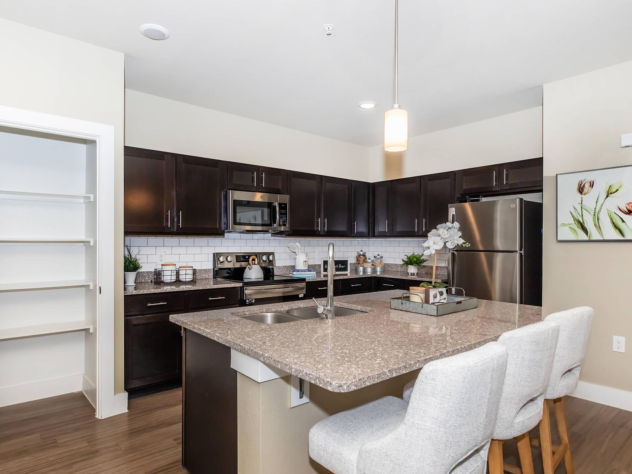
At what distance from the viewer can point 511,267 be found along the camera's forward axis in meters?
3.57

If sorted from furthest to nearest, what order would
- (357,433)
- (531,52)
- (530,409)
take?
(531,52) → (530,409) → (357,433)

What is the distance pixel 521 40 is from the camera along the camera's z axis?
110 inches

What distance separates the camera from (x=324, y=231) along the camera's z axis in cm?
489

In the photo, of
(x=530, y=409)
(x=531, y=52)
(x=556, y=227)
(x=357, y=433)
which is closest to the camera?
(x=357, y=433)

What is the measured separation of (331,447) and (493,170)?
3.63m

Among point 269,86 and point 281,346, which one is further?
point 269,86

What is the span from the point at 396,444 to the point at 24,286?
294cm

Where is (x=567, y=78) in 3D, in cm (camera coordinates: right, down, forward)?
(209, -132, 344)

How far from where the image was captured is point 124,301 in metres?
3.08

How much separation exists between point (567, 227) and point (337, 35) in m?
2.45

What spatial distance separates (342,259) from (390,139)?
3516 millimetres

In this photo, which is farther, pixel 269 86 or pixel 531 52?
pixel 269 86

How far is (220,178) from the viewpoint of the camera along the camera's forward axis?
3934mm

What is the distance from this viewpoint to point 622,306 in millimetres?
3197

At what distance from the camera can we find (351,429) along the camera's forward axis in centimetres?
137

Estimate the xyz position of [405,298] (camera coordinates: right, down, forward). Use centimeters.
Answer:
(52, 36, 235)

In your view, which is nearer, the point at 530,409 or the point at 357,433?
the point at 357,433

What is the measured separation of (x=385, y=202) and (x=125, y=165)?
318cm

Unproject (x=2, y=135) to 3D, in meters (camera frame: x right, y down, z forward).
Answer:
(-2.39, -0.77, 2.96)

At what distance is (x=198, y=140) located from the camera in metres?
4.13

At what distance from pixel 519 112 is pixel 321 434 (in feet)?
13.5

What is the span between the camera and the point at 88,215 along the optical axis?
10.4 feet
